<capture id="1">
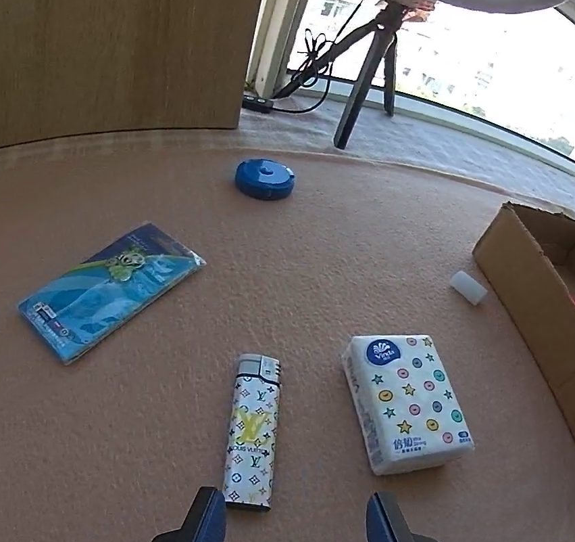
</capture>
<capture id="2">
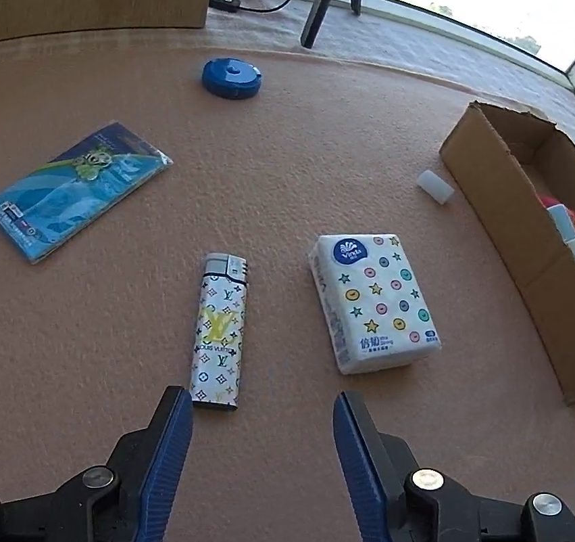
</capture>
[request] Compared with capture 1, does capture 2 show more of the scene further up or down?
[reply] down
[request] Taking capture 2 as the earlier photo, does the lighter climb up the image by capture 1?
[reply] no
